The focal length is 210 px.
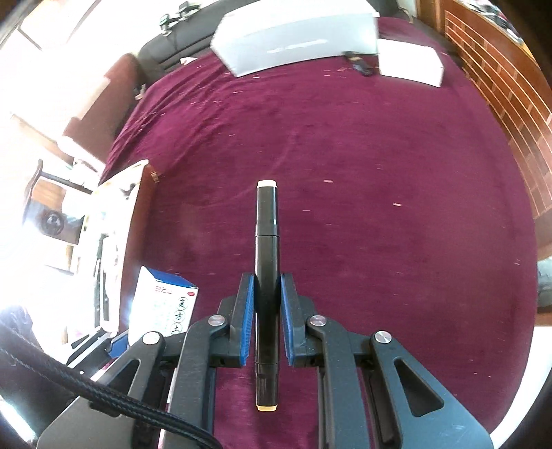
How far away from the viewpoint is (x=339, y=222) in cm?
19.3

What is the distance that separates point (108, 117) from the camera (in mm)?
971

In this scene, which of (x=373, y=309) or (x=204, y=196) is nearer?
(x=373, y=309)

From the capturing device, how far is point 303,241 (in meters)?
0.20

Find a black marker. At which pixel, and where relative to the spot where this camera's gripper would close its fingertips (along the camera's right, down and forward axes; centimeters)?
(266, 276), offset (-0.2, -1.1, -1.6)

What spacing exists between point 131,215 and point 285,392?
29.8cm

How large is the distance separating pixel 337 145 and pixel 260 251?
169 mm

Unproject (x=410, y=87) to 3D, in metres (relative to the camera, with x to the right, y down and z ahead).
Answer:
(0.204, -0.204, 0.203)

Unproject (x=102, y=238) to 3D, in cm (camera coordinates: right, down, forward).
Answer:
(-34.5, 2.0, 34.2)

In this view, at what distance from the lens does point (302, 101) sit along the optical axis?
257 millimetres

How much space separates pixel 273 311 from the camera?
10.9 centimetres

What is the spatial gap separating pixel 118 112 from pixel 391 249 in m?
1.66

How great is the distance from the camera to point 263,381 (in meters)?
0.10

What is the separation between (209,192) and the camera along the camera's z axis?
0.26m

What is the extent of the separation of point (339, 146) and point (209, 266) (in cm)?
19.8

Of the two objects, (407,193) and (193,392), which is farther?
(407,193)

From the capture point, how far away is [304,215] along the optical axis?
20.8 centimetres
